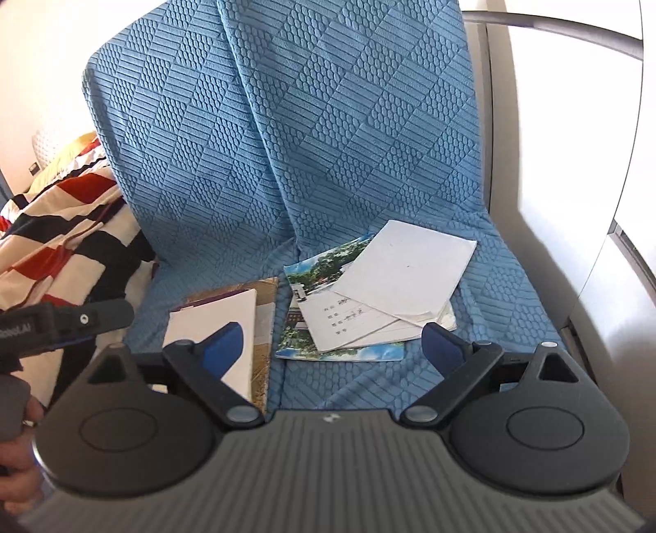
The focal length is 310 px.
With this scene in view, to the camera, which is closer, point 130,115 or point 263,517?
point 263,517

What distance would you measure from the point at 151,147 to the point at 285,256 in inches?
13.51

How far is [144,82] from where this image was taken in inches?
15.63

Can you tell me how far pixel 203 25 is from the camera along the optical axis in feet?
1.111

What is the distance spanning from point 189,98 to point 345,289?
41.4 cm

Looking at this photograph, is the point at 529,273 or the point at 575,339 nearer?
the point at 575,339

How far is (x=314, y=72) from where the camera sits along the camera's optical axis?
386 millimetres

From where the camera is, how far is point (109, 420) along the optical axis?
44mm

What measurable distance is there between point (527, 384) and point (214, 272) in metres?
0.581

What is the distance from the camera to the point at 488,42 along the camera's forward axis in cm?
40.7

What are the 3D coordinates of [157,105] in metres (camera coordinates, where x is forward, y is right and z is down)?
(0.431, -0.319, -0.276)

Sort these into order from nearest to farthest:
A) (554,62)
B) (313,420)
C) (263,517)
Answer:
(263,517), (313,420), (554,62)

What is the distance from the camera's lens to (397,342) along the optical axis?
1.200 feet

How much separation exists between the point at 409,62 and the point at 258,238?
42.7 centimetres

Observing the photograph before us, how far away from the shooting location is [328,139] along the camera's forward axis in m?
0.457

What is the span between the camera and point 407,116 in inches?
16.81

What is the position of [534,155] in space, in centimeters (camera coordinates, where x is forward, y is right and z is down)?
(42.0, 34.1, -17.9)

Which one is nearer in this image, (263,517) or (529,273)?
(263,517)

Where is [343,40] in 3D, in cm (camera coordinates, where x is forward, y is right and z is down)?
(35.4, 1.3, -31.2)

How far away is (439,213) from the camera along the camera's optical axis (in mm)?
534

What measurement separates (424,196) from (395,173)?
72 millimetres

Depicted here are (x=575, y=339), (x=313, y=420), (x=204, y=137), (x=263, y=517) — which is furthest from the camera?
(x=204, y=137)
